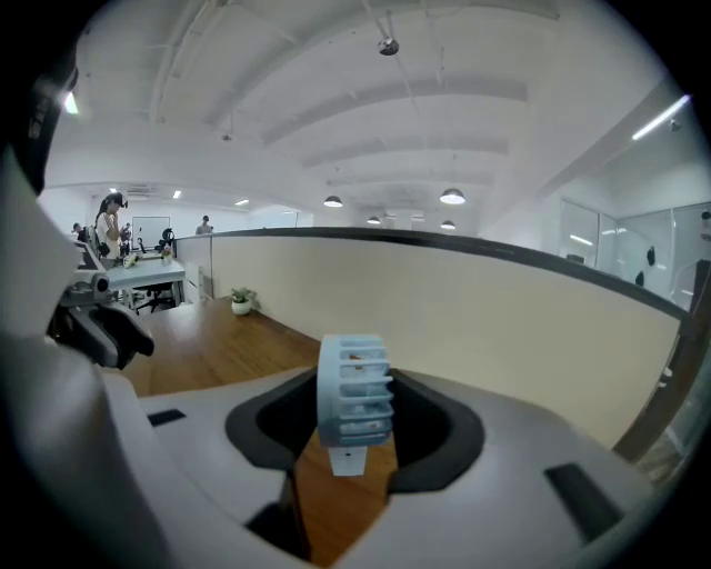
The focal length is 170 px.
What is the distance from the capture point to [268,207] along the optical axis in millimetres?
5317

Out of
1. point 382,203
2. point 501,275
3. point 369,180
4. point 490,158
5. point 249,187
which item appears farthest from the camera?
point 382,203

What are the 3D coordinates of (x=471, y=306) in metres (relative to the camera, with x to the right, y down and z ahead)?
(0.188, 0.034, 0.244)

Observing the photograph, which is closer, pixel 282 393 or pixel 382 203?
pixel 282 393

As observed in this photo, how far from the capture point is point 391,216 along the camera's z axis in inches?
207.16

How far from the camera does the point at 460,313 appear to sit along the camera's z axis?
25.3cm

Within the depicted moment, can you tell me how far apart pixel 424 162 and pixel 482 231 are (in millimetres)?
2376

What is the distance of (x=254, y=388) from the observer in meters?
0.065

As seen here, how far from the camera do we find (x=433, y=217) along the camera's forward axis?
15.850 feet

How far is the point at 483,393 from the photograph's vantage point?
0.061 meters

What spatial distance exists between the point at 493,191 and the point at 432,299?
4.799 metres

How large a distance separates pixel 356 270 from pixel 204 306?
0.598 m

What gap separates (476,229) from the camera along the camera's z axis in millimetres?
3928

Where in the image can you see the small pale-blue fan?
(356, 389)

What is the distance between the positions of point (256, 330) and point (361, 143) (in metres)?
4.305

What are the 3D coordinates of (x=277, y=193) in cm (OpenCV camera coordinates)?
(-241.5, -276.3, 439.6)

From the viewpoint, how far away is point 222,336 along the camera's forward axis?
0.354 metres

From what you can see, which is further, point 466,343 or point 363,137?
point 363,137
